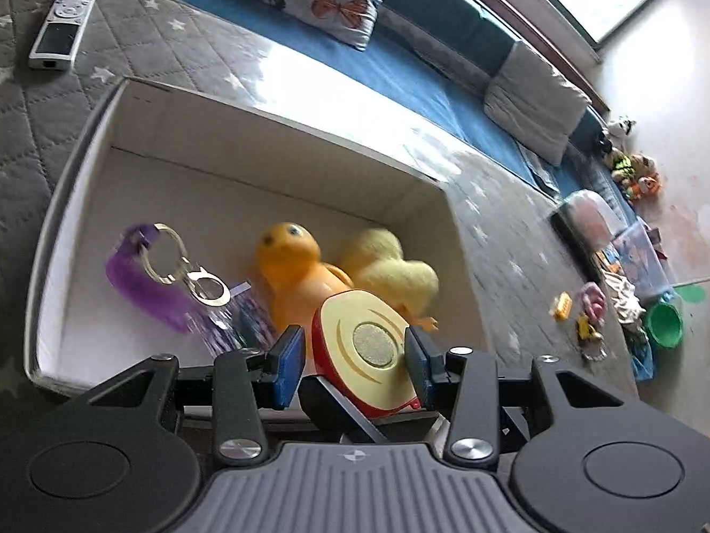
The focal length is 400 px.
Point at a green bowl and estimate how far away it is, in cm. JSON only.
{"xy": [663, 322], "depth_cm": 153.3}
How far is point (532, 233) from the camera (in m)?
0.575
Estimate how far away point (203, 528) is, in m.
0.041
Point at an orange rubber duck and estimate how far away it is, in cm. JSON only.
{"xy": [293, 269], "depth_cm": 24.0}
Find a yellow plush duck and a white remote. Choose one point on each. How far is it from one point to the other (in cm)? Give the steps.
Yellow plush duck: pixel (375, 264), depth: about 27.5 cm
White remote: pixel (55, 47), depth: about 24.0 cm
Offset in the image plane: about 33.1 cm
Depth offset = 27.5 - 24.0 = 3.5 cm
Straight-line distance = sqrt(offset in the image plane^2 + depth offset^2) = sqrt(33.1^2 + 3.5^2) = 33.3 cm
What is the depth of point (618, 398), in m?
0.067
